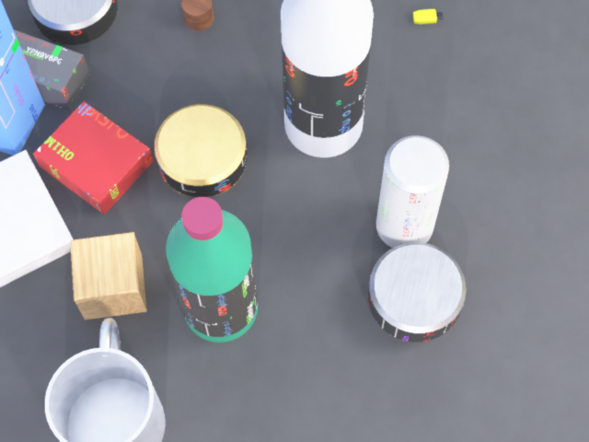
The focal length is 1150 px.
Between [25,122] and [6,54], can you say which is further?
[25,122]

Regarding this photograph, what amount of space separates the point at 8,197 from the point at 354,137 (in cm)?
32.8

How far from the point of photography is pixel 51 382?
925 millimetres

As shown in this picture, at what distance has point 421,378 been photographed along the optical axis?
101.1cm

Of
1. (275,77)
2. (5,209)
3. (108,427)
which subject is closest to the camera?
(108,427)

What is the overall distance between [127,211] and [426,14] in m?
0.36

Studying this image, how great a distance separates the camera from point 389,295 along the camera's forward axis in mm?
1005

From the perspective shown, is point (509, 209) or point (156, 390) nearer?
point (156, 390)

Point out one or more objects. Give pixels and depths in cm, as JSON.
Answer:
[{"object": "can", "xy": [201, 150], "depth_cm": 106.3}, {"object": "box", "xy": [94, 157], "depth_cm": 106.8}]

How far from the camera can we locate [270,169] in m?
1.09

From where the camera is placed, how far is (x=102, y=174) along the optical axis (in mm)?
1061

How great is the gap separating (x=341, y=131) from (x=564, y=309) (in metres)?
0.26

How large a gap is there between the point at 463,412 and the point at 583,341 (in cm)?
12.8

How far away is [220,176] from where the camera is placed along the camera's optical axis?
1054 millimetres

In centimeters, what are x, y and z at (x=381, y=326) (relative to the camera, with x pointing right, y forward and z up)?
(7.7, 102.2, -9.4)

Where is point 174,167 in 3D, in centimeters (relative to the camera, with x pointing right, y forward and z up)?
(-11.0, 105.6, 4.9)

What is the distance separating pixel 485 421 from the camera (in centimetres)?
99.5

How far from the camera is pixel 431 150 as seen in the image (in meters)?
0.95
